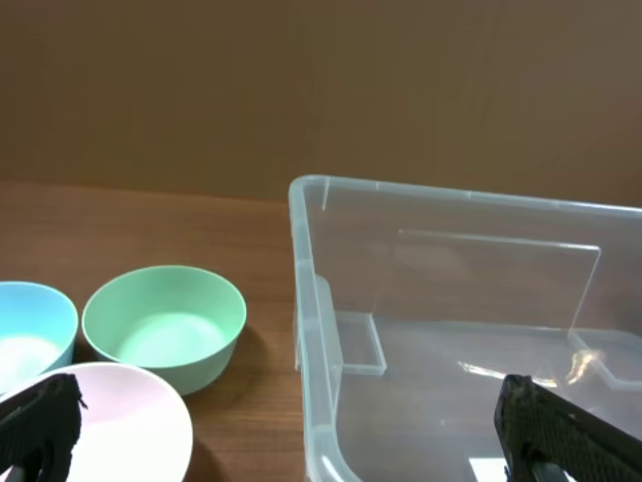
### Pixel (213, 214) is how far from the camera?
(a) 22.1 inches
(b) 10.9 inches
a

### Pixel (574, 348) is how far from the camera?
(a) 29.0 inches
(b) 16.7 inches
b

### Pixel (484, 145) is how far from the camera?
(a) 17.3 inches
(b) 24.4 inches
b

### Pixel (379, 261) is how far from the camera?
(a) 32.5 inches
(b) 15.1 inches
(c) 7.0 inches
b

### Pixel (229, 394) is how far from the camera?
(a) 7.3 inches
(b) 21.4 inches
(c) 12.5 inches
c

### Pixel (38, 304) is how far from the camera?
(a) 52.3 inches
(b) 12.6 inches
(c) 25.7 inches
b

